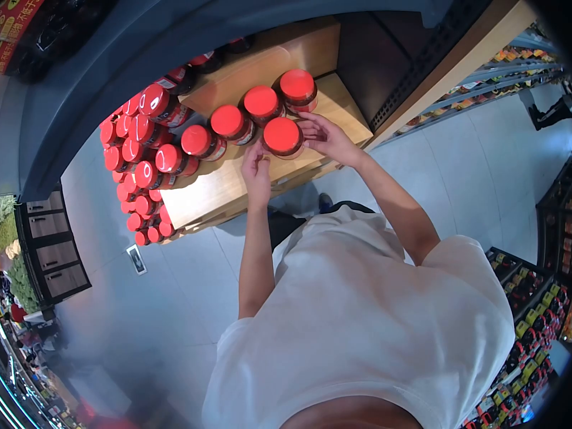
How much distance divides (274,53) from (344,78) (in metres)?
0.214

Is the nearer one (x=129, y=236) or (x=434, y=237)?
(x=434, y=237)

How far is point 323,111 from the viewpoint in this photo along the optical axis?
0.500m

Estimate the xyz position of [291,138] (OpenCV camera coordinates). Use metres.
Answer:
(0.013, -0.151, 0.418)

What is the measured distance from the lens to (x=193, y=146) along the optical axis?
453 millimetres

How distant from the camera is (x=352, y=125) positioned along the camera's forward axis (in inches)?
19.68

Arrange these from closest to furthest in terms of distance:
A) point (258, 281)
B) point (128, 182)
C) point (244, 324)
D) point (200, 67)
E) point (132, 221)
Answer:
point (200, 67) → point (244, 324) → point (258, 281) → point (128, 182) → point (132, 221)

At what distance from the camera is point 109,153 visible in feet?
1.539

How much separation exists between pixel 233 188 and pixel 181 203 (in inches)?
6.52

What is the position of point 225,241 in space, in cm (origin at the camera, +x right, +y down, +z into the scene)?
(-47.5, 20.9, 167.1)

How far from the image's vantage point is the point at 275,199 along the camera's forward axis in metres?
1.542

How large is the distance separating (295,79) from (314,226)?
1.190 feet

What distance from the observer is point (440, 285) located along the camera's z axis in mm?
214

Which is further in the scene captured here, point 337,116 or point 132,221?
point 132,221

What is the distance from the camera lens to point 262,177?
0.469 m

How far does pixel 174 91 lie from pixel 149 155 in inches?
8.82

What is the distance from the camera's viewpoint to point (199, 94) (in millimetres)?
357

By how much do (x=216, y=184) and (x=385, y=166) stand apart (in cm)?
117.9

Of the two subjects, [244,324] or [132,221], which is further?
[132,221]

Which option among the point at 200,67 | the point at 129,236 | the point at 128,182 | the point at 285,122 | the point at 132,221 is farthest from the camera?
the point at 129,236

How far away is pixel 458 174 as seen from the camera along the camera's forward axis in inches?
53.86

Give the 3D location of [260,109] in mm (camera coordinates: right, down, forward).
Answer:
(-51, -224, 428)

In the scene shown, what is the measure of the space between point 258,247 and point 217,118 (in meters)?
0.300
